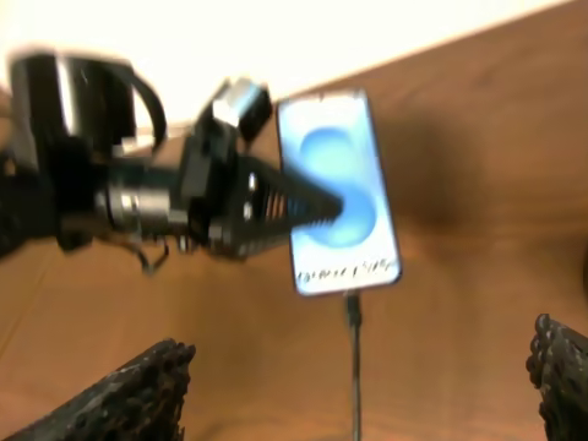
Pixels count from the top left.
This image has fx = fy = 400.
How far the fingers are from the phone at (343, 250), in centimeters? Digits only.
18.4
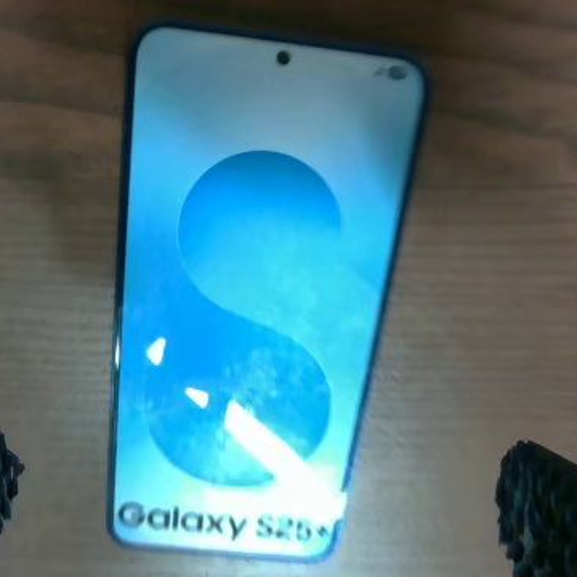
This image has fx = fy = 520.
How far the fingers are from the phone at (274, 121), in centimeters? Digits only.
8.3
